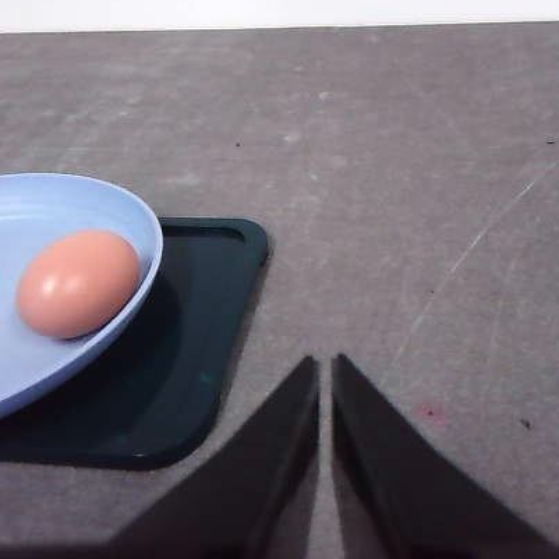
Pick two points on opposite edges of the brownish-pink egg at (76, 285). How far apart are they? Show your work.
Real size: about 5.6 cm
Endpoints: (33, 329), (124, 239)
Size in the image = sqrt((124 - 33)^2 + (329 - 239)^2) = 128 px
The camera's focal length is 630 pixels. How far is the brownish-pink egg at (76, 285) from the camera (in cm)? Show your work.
Depth = focal length * real size / size in the image = 630 * 5.6 / 128 = 27.6 cm
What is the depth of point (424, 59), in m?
0.608
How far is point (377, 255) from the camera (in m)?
0.349
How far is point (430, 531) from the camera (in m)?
0.067
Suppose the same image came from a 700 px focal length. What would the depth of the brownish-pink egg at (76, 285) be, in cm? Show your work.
Depth = focal length * real size / size in the image = 700 * 5.6 / 128 = 30.6 cm
